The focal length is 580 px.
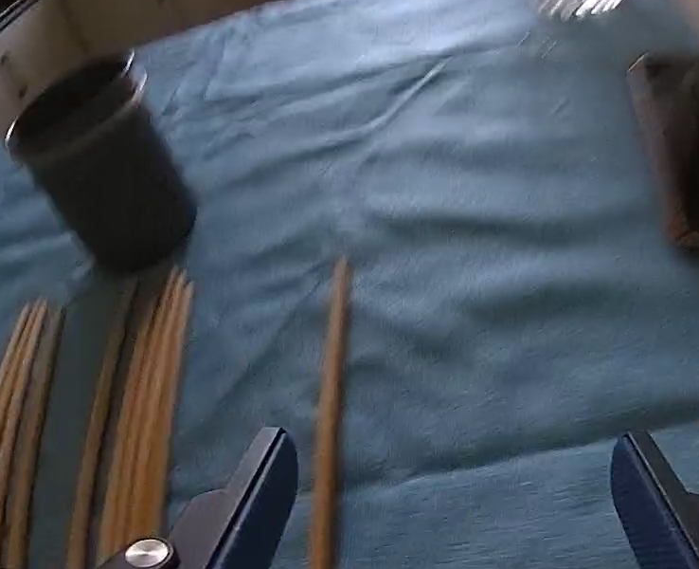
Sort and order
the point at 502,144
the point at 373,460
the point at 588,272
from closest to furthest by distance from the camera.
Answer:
the point at 373,460
the point at 588,272
the point at 502,144

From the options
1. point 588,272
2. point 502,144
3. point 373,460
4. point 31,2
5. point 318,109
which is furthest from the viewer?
point 31,2

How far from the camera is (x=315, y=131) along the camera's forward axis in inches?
14.15

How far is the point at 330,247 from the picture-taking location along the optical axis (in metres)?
0.28

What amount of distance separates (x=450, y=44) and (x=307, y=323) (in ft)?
0.83

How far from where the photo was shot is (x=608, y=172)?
10.27 inches

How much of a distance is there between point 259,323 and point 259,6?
1.45 metres

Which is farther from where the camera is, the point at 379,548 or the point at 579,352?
the point at 579,352

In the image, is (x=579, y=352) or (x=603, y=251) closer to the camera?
(x=579, y=352)

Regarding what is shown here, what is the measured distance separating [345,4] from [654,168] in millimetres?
368

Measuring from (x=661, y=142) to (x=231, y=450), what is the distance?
0.24 meters

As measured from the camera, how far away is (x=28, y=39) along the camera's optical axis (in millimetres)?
1343

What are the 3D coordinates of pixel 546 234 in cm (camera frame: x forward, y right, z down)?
(24.6, 8.7, -2.2)

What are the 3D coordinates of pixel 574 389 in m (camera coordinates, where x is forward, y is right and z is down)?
(0.194, 0.079, 0.038)

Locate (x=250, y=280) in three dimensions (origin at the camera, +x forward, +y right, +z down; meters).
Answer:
(0.285, -0.049, -0.002)

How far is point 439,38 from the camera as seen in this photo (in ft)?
1.33

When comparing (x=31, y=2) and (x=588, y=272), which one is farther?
(x=31, y=2)

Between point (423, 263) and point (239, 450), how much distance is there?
114 mm

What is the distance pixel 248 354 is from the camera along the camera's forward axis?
254 mm

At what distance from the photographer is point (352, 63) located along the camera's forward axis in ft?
1.35

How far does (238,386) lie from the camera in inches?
9.59

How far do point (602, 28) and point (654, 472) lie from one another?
370 millimetres

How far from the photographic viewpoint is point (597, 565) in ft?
0.49
